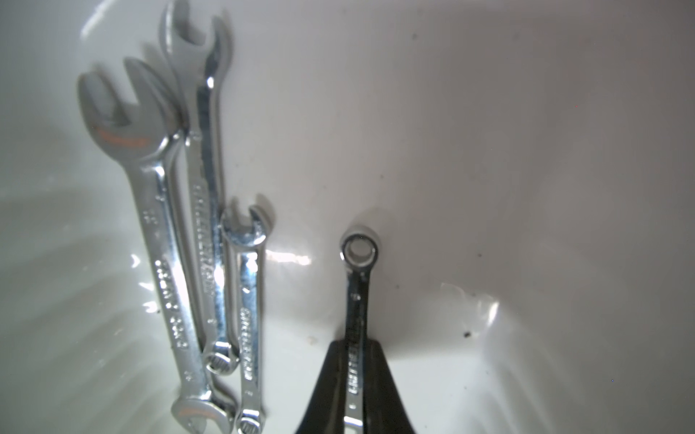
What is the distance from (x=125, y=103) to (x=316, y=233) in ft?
0.205

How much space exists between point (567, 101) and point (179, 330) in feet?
0.487

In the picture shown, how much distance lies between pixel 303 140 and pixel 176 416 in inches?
5.75

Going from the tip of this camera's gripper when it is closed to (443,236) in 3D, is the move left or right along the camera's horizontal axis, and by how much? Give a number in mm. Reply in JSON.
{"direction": "right", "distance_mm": 30}

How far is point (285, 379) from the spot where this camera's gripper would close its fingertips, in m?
0.036

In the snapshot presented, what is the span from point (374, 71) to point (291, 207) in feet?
0.141

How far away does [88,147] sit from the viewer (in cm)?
7.3

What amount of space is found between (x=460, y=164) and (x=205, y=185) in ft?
0.249

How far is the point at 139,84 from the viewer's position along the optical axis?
0.064m

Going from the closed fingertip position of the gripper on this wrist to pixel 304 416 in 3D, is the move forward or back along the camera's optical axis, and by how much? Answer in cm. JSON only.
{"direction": "back", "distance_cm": 3.3}

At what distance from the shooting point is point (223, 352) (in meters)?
0.103

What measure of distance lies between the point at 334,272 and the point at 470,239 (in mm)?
46

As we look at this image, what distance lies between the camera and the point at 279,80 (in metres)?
0.063

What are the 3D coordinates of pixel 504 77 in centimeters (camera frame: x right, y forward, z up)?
(3.9, 6.0, 3.2)

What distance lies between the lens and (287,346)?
101mm

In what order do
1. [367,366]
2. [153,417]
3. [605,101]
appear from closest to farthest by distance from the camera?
[605,101] < [367,366] < [153,417]

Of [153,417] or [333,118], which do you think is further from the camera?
[153,417]

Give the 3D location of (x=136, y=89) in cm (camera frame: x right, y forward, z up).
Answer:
(-5.7, 6.5, 3.1)

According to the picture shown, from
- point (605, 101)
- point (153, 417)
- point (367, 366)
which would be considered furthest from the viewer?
point (153, 417)

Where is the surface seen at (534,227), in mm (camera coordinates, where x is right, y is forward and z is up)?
(57, 74, -3)

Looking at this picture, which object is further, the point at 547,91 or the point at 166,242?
the point at 166,242

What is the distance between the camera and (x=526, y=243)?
0.076 m

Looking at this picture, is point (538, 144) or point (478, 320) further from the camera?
point (478, 320)

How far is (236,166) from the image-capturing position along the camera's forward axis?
0.240ft

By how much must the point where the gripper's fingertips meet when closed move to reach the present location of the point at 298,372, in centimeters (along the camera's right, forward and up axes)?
(-2.2, 1.1, -1.3)

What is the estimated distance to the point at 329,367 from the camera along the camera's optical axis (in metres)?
0.078

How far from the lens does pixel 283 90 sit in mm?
64
